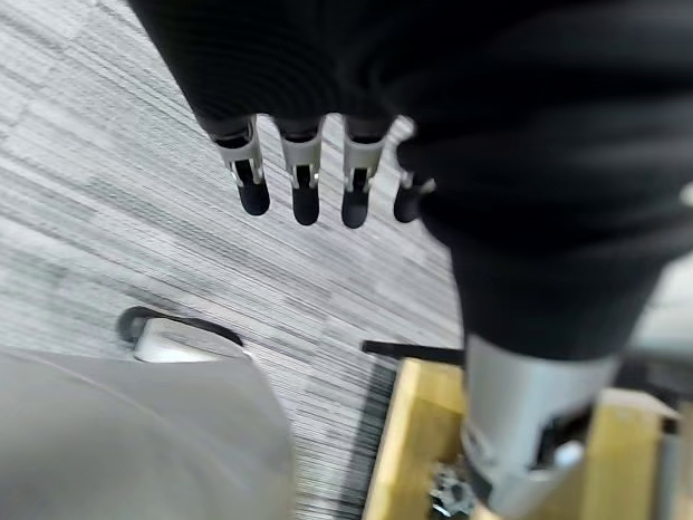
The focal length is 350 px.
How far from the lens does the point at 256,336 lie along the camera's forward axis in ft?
1.935

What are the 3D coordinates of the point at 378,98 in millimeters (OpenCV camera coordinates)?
(7, -32, 71)

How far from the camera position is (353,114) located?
3.56 inches

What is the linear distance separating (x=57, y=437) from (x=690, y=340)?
0.464 metres

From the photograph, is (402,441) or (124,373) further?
(402,441)

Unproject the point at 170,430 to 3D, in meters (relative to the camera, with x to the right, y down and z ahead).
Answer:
(-0.070, 0.068, 0.138)

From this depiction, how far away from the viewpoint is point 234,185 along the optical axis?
60.7 cm

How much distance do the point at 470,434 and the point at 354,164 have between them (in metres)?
0.106

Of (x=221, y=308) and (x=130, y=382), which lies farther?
(x=221, y=308)

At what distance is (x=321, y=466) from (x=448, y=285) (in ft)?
1.540

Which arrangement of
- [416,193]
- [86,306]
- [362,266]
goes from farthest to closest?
[362,266] → [86,306] → [416,193]

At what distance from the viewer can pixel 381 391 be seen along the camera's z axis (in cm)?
69.1

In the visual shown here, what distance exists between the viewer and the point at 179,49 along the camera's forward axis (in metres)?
0.068

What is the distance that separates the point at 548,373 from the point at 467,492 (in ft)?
1.966

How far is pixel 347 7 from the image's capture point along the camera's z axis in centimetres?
5.2

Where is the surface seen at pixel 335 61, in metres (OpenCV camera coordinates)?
(-0.002, -0.035, 0.064)

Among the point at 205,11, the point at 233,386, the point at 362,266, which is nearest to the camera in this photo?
the point at 205,11

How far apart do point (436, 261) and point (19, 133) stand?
0.745 m

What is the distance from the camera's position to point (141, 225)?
1.747 ft

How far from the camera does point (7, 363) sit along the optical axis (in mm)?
181

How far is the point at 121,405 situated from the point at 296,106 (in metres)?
0.126

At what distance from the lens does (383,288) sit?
0.728 metres
